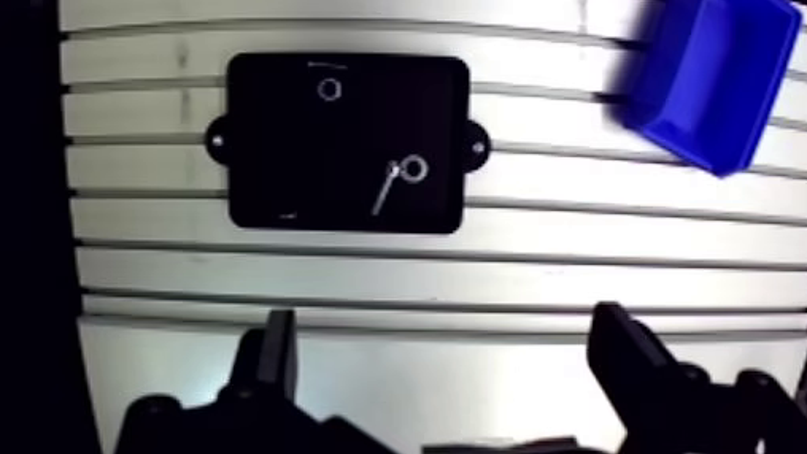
Could you tell me the width of the tray in m?
Around 0.151 m across.
In this picture, how far from the camera is the tray in m?
Estimated at 0.508 m.
Determine the distance from the tray at (286, 153) to the bolt at (385, 192). (Unit: m)
Close to 0.089 m.
